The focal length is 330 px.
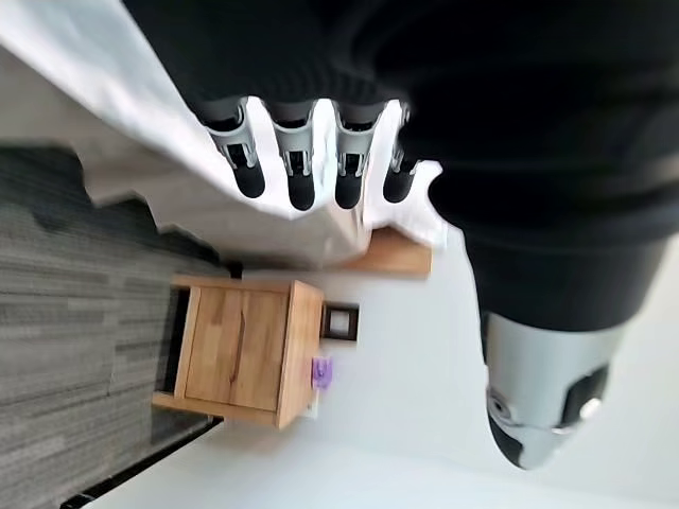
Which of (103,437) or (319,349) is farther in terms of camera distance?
(319,349)

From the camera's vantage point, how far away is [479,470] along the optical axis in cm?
102.9

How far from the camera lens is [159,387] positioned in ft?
3.134

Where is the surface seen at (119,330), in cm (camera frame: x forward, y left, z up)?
(81.6, 55.8, -13.8)

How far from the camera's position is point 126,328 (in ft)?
2.745

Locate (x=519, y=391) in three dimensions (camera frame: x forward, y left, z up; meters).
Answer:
(0.111, -0.058, -0.039)

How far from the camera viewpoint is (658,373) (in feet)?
3.263

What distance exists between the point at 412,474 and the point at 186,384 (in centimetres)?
69.8

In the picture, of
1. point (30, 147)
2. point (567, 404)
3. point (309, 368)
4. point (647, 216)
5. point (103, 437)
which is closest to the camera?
point (647, 216)

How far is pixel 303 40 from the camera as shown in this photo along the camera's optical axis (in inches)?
2.57

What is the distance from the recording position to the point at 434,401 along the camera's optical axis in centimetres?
107.8

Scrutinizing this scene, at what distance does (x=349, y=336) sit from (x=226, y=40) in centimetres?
110.8

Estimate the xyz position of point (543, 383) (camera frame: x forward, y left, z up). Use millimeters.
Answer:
(103, -61, -34)

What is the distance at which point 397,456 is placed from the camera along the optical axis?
1081 millimetres

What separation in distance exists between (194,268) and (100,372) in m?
0.387

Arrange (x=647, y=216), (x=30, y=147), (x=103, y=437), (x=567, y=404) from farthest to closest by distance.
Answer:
(x=103, y=437)
(x=30, y=147)
(x=567, y=404)
(x=647, y=216)

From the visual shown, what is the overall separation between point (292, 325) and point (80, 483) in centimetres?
58.1

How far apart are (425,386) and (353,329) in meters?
0.299

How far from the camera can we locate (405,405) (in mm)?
1094

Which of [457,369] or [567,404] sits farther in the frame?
[457,369]

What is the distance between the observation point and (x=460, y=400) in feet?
3.482

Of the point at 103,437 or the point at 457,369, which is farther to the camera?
the point at 457,369

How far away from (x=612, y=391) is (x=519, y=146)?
1289mm
